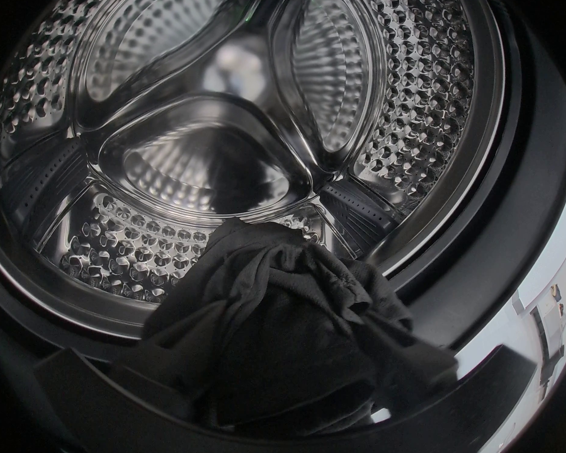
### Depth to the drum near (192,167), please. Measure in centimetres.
I'd estimate 23 cm.

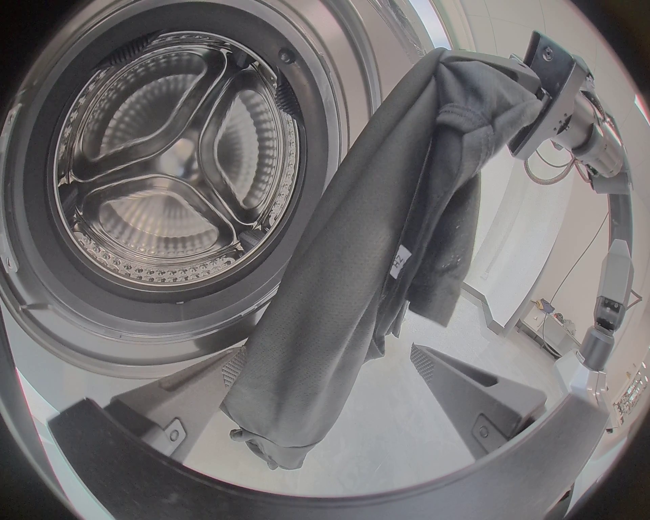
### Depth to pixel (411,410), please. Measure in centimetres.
I'd estimate 43 cm.

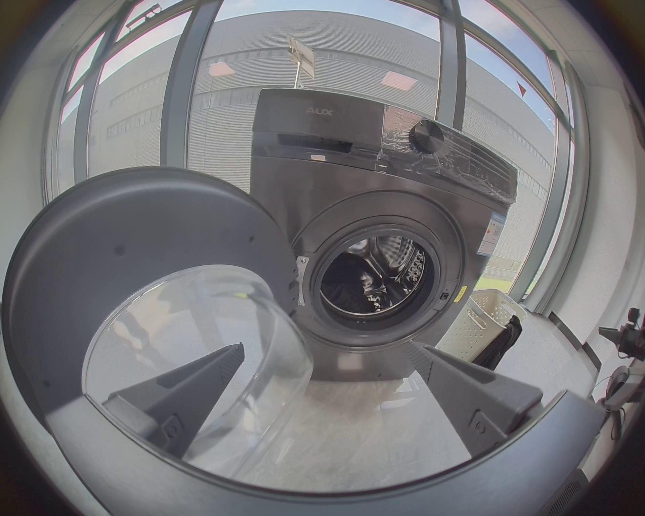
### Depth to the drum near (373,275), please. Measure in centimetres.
I'd estimate 74 cm.

